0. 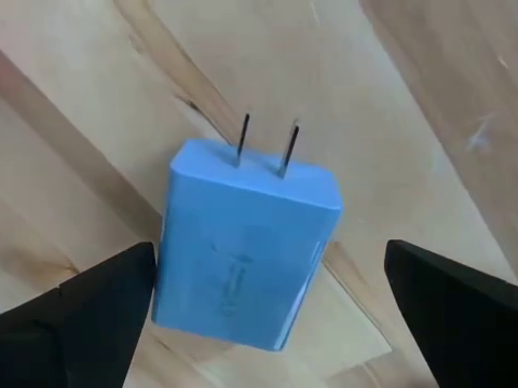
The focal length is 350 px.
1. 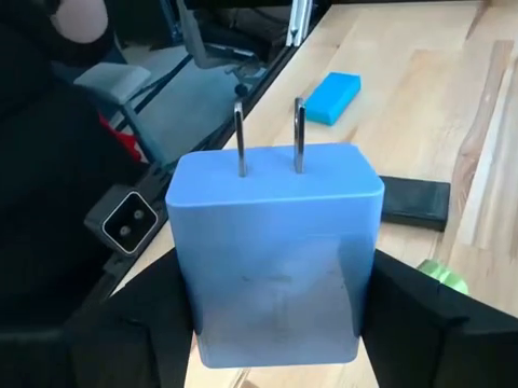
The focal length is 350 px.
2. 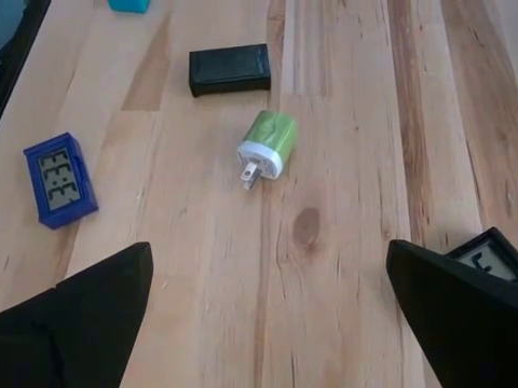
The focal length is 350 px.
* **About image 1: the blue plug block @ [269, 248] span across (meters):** 0.045
